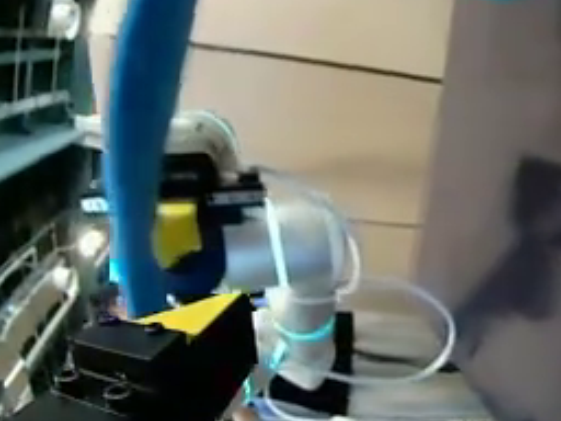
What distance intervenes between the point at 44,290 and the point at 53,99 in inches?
115.74

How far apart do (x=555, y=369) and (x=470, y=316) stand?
263 mm

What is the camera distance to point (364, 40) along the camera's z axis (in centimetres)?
161.1

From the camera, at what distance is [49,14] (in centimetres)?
543.5

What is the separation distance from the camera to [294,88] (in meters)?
1.685

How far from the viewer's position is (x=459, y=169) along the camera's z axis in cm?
80.9

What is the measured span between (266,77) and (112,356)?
65.38 inches

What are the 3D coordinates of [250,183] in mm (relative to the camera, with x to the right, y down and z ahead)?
(-21, -19, 331)

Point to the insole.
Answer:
(158,73)

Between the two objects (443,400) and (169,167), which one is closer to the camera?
(169,167)

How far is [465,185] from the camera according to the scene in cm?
77.1

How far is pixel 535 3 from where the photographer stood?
1.758ft

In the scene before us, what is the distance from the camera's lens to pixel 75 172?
6.995 metres

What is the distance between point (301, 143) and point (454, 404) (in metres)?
1.141

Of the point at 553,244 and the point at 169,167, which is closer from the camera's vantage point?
the point at 169,167

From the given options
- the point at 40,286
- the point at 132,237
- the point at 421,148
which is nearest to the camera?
the point at 132,237

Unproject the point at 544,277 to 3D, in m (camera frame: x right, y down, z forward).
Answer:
(0.321, 0.095, 0.505)

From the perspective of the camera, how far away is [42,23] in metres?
5.487
